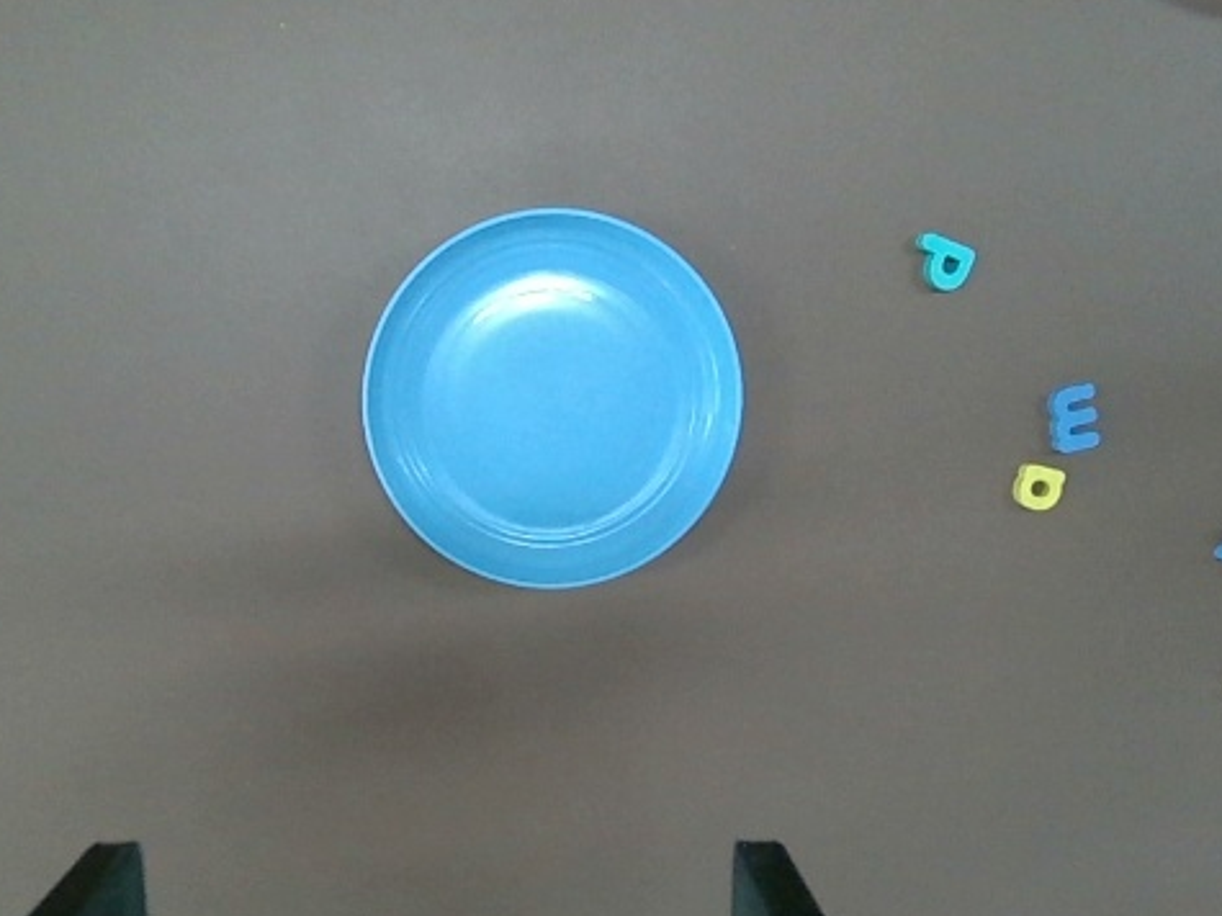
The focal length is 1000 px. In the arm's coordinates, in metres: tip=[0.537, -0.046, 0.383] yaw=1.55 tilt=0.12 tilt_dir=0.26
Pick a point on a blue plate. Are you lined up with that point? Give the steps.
Blue plate: pixel (551, 371)
Where the gripper would land: (461, 461)
Offset right in the picture ≈ 0.049 m
Offset up in the picture ≈ 0.046 m
Picture right, in the arm's axes = (cos(yaw), sin(yaw)) = (cos(1.55), sin(1.55)) = (0.021, 1.000)
Picture up, in the arm's axes = (-sin(yaw), cos(yaw)) = (-1.000, 0.021)
Move = offset right * picture right + offset up * picture up = 0.049 * (0.021, 1.000) + 0.046 * (-1.000, 0.021) = (-0.045, 0.050) m
New position = tip + move = (0.537, -0.046) + (-0.045, 0.050) = (0.492, 0.004) m
Distance to move = sqrt((-0.045)^2 + 0.050^2) = 0.067 m
Lined up (within 0.02 m)? 0.067 >= 0.02, so no
